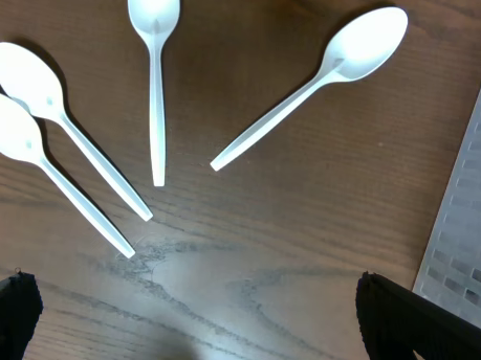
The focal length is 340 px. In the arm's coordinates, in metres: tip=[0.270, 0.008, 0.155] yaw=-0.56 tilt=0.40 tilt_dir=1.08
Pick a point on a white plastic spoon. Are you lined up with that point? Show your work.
White plastic spoon: at (154, 4)
Spot straight below the gripper: (198, 203)
Error right in the image ≈ -0.032 m
Error up in the image ≈ 0.144 m
Image right, in the arm's axes = (cos(yaw), sin(yaw)) = (cos(-0.56), sin(-0.56)) = (0.847, -0.531)
Image up, in the arm's axes = (-sin(yaw), cos(yaw)) = (0.531, 0.847)
Move = error right × image right + error up × image up = -0.032 × (0.847, -0.531) + 0.144 × (0.531, 0.847) = (0.049, 0.139) m
Goal = tip + move = (0.270, 0.008) + (0.049, 0.139) = (0.319, 0.147) m
Length of the move = √(0.049² + 0.139²) = 0.147 m
Lined up (within 0.02 m)? 0.147 ≥ 0.02, so no
